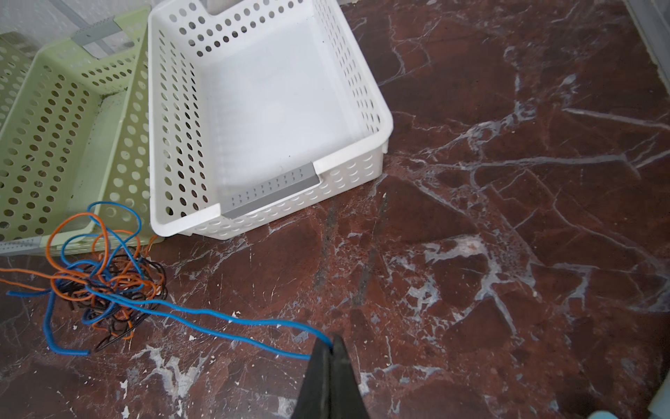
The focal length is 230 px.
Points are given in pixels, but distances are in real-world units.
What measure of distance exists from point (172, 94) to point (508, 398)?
42.0 centimetres

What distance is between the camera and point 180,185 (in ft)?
0.79

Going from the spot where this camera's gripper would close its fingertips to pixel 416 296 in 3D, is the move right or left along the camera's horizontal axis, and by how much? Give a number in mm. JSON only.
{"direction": "right", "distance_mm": 81}

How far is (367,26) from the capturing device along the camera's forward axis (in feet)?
1.03

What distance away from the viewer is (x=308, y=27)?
332 mm

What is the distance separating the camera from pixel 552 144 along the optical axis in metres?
0.22

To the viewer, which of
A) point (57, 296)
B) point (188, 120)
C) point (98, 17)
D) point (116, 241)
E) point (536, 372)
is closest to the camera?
point (536, 372)

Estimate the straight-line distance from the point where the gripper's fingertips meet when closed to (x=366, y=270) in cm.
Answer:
13.7

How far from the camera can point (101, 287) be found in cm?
25.2

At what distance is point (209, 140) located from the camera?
316 mm

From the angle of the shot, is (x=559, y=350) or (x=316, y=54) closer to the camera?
(x=559, y=350)

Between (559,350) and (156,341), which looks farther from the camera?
(156,341)

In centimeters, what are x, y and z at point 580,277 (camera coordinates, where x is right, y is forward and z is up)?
(19.9, 18.5, -4.9)

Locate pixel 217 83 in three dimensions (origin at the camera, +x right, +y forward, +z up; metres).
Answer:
(-0.160, 0.347, 0.175)

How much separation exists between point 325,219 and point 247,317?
122 mm

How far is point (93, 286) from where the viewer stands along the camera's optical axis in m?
0.25

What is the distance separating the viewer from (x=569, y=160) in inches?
8.27

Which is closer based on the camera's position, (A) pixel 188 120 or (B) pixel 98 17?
(A) pixel 188 120

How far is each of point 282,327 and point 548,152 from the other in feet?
0.96

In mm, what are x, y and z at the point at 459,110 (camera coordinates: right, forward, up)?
(141, 249, 99)

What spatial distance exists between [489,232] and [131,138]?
1.215ft

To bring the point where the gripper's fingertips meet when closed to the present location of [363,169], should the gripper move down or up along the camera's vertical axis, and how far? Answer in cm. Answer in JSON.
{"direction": "up", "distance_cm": 8.6}

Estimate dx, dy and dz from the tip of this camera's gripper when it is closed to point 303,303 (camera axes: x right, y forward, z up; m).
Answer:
(-0.021, 0.136, -0.034)

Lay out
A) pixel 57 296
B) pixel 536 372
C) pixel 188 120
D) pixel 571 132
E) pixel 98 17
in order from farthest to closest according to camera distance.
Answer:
pixel 98 17 → pixel 57 296 → pixel 188 120 → pixel 571 132 → pixel 536 372

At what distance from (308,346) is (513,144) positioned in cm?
26.4

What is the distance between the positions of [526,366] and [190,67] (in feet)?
1.59

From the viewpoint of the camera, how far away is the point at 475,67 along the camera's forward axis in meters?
0.26
